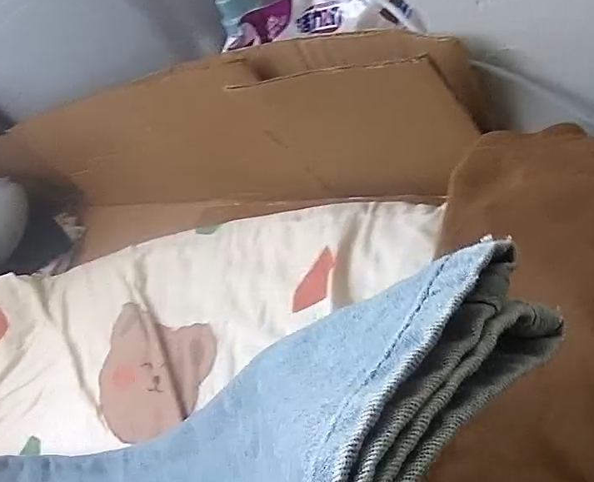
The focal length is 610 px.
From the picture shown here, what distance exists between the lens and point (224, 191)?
83.2 cm

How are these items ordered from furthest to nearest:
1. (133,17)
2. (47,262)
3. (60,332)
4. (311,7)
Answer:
1. (47,262)
2. (60,332)
3. (133,17)
4. (311,7)

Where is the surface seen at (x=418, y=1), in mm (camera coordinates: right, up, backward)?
(94, 198, -463)

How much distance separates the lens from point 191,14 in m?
0.718

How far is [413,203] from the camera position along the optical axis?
0.638m

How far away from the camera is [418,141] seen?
55.5 cm

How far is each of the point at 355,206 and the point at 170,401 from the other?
29.8cm

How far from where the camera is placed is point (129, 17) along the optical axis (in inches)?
27.17

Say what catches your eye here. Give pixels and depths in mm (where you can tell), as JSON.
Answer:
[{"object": "light-blue jeans", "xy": [216, 425]}, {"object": "purple-and-white printed packet", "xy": [315, 17], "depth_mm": 597}, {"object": "bear-print sheet", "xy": [150, 275], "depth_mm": 805}]

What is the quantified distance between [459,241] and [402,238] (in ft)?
0.607

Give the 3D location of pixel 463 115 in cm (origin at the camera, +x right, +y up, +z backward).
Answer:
(13.7, 11.0, -49.6)

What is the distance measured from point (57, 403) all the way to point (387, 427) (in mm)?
762

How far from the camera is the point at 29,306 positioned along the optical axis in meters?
0.887

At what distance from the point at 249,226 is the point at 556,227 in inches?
17.18

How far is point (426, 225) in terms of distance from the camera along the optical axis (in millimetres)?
602

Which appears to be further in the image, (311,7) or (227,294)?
(227,294)

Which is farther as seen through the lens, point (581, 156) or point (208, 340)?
point (208, 340)

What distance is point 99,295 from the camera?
2.744ft
